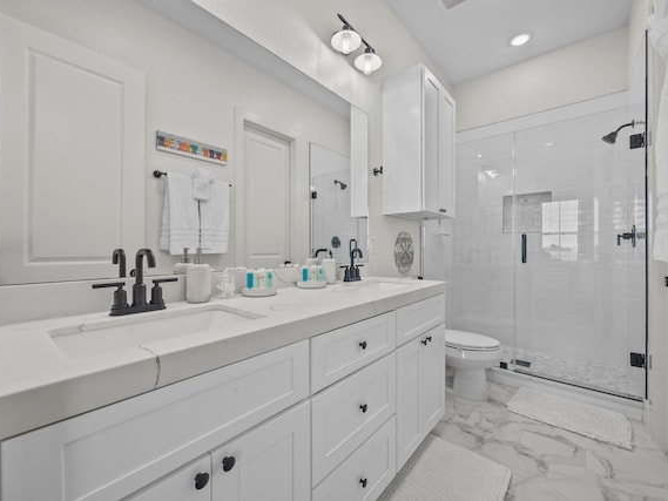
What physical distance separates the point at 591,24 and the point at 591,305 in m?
2.04

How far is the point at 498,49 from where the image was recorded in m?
2.61

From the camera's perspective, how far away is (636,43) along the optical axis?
203 centimetres

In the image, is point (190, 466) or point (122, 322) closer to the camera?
point (190, 466)

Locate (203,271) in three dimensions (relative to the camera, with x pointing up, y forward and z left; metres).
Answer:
(-0.07, 1.10, 0.45)

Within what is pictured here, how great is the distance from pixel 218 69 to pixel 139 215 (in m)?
0.65

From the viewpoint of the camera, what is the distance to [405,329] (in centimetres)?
141

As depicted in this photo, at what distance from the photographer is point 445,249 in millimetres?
3012

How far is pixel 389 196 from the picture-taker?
86.0 inches

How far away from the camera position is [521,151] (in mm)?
2760

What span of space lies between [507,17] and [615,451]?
275cm

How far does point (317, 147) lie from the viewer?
1.69 m

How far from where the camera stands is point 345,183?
6.27 feet

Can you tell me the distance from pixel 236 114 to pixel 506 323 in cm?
268

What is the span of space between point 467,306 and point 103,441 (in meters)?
2.96

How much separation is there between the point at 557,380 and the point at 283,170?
250 cm

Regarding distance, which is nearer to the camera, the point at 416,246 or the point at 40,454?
the point at 40,454

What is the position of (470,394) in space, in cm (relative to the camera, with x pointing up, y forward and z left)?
(-101, 226, -95)

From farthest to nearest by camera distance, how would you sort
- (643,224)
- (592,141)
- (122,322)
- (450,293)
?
1. (450,293)
2. (592,141)
3. (643,224)
4. (122,322)

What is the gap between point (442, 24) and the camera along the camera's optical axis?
7.77 feet

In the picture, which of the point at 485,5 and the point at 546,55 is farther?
the point at 546,55

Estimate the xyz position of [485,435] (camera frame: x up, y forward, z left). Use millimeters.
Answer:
(-1048, 1828, -855)

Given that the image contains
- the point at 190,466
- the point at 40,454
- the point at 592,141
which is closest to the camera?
the point at 40,454
